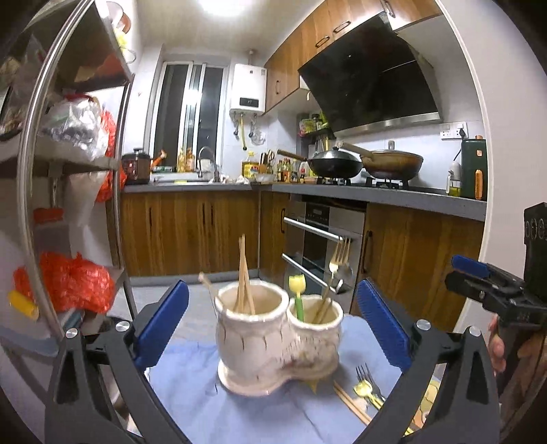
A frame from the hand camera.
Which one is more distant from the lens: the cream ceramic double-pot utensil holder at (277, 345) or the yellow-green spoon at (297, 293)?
The yellow-green spoon lies farther out.
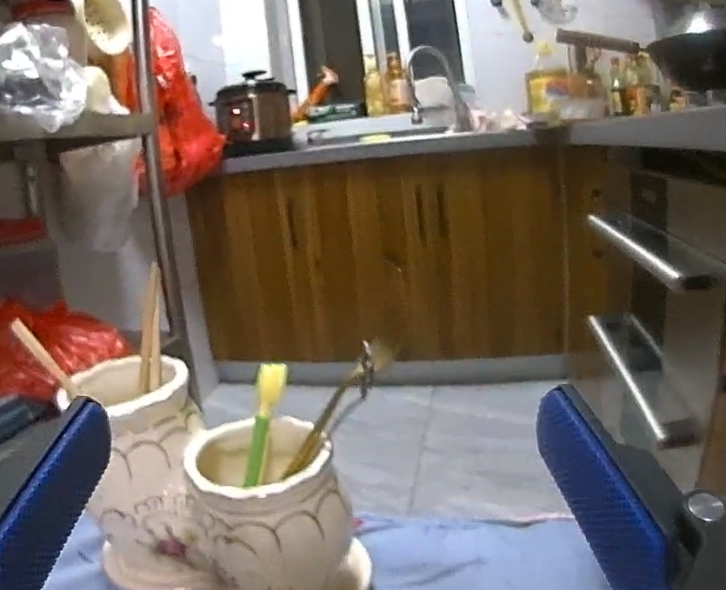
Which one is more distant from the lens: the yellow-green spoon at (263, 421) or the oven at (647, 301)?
The oven lies farther out.
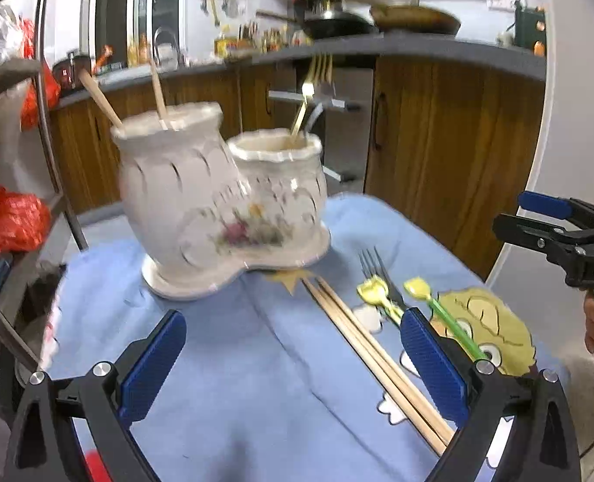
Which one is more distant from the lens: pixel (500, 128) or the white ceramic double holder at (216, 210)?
Pixel (500, 128) lies farther out.
